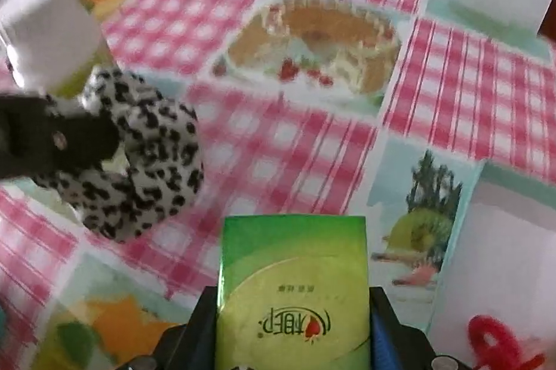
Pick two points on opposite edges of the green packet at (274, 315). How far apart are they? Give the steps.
Real size ~ 4.4 cm
Edge pixels: (218, 315), (368, 315)
Apparent size = 368 - 218 = 150 px
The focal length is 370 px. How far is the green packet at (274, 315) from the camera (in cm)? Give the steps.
Depth = focal length * real size / apparent size = 370 * 4.4 / 150 = 10.9 cm
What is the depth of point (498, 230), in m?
0.163
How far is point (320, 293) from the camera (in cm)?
10.4
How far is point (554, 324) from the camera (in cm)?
13.8
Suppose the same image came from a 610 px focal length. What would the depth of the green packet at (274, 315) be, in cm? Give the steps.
Depth = focal length * real size / apparent size = 610 * 4.4 / 150 = 17.9 cm
